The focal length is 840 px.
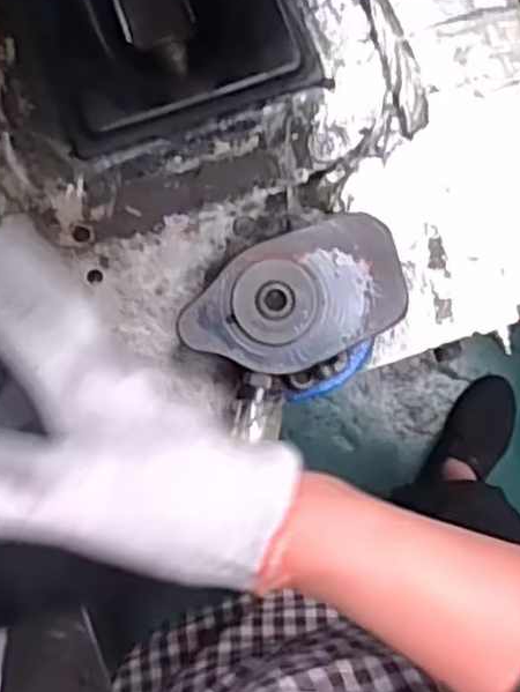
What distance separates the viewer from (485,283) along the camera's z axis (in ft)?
1.58

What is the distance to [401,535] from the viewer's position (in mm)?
313

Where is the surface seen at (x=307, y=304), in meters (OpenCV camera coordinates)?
(0.024, -0.021, 0.410)

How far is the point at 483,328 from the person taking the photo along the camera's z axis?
479mm

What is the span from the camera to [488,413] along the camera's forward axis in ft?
4.35

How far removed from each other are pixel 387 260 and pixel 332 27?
0.16 m

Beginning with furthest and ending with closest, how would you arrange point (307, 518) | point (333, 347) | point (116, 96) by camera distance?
point (116, 96)
point (333, 347)
point (307, 518)

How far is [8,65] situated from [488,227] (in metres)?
0.29

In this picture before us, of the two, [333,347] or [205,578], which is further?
[333,347]

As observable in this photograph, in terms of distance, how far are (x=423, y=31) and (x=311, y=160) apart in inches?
3.95

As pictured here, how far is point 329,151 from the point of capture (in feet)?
1.57

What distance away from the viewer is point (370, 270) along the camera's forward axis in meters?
0.41

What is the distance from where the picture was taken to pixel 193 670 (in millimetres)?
564

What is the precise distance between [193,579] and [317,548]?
46 mm

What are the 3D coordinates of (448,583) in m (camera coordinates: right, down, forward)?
(0.070, 0.088, 0.311)

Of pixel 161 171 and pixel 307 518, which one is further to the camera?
pixel 161 171

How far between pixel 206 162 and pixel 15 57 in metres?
0.12

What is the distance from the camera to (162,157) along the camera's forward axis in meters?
0.48

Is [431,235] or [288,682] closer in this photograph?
[288,682]

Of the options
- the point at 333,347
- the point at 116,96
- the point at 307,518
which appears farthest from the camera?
the point at 116,96

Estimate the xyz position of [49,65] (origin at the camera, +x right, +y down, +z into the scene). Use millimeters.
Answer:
(-120, -161, 475)

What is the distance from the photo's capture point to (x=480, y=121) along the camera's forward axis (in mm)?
480

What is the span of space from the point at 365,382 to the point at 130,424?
3.471 ft
